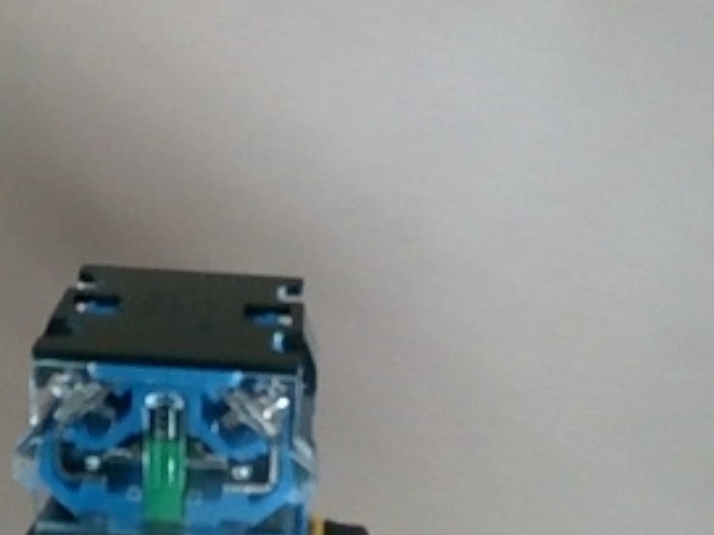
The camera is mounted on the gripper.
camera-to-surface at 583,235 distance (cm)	37
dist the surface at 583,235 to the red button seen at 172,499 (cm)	27
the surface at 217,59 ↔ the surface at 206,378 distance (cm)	25
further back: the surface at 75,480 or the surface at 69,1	surface at 69,1
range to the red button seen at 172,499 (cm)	12
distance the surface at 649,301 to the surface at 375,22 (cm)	14
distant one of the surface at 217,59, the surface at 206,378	surface at 217,59
